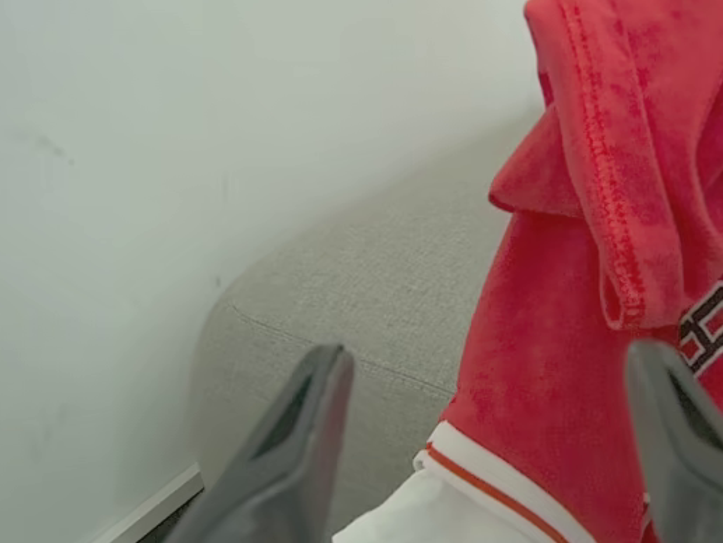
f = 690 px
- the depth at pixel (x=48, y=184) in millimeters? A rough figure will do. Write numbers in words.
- Five hundred fifty-one millimetres.
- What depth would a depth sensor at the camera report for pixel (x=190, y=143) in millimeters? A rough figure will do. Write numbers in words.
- Six hundred forty-one millimetres.
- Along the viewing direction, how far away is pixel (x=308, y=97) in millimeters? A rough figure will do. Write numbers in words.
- Seven hundred forty millimetres.
